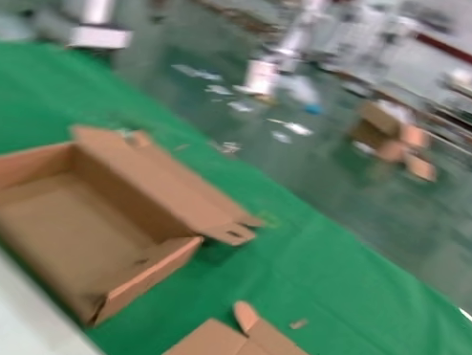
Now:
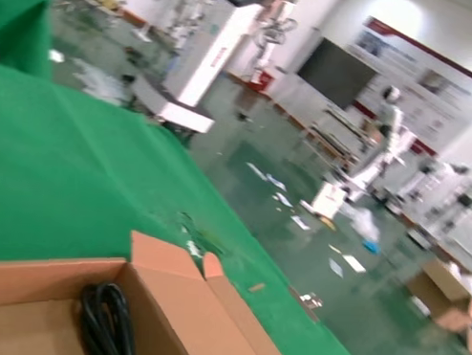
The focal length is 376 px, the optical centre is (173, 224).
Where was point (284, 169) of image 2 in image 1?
[215, 61]
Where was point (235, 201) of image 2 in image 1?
[174, 105]
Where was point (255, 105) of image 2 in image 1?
[166, 3]
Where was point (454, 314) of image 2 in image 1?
[390, 144]
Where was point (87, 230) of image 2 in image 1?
[42, 138]
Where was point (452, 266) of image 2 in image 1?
[381, 102]
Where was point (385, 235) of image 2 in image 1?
[324, 95]
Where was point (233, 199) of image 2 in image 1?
[172, 104]
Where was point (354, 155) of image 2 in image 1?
[275, 25]
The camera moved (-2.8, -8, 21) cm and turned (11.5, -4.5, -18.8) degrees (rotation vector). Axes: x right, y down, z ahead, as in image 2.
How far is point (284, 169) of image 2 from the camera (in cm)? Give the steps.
In image 1: (215, 61)
Lens distortion: small
With the camera's turn undone = (215, 61) rotated by (-11.5, 4.5, 18.8) degrees = (278, 167)
Shift in x = 278 - 284 = -6 px, too small to triangulate
Estimated depth ~ 444.4 cm
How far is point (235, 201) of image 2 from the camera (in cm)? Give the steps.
In image 1: (174, 105)
Lens distortion: small
With the camera's turn undone = (174, 105) rotated by (-11.5, 4.5, 18.8) degrees = (228, 193)
Shift in y = 193 - 201 = -8 px, too small to triangulate
Estimated depth ~ 308.8 cm
